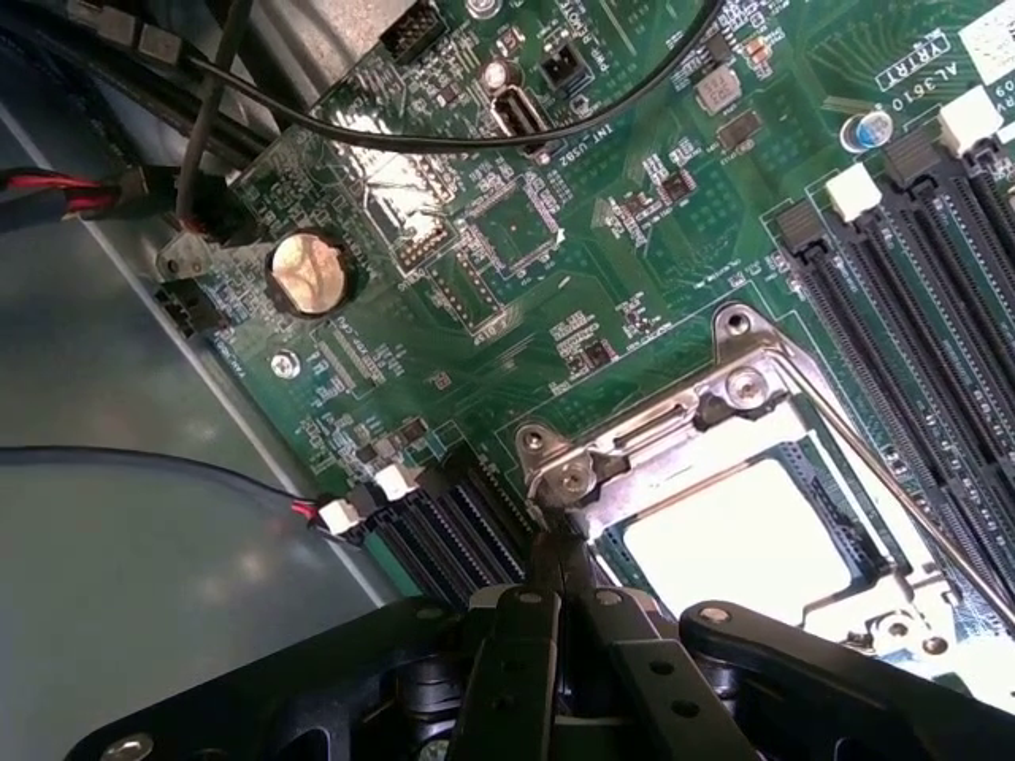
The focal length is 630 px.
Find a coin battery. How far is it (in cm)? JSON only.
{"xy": [306, 275], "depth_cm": 15.5}
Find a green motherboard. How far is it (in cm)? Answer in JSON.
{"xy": [636, 208], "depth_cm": 13.7}
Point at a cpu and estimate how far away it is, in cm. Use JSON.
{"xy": [738, 538], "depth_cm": 14.7}
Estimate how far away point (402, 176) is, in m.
0.147
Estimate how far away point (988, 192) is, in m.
0.118
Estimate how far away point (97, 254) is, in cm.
15.9
